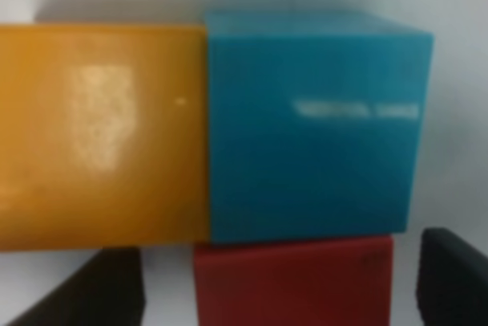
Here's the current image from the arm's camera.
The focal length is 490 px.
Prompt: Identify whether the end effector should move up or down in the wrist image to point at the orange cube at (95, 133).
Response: Up.

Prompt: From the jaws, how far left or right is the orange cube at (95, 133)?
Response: Left by 3.3 centimetres.

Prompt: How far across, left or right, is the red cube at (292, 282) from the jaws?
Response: Right by 0.4 centimetres.

